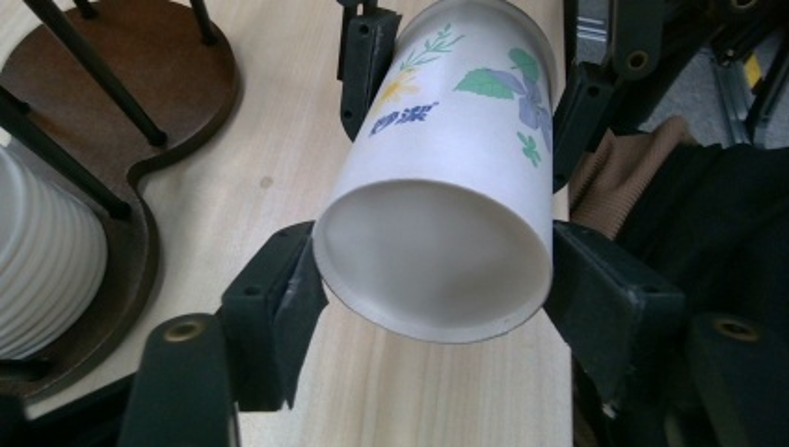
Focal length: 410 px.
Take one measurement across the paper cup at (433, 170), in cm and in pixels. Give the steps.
Real size: about 4.7 cm
Opposite edges: (343, 170), (552, 172)
Apparent size = sqrt((552 - 343)^2 + (172 - 170)^2) = 209 px
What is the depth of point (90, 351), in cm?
14.8
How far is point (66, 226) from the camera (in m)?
0.139
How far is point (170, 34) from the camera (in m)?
0.211
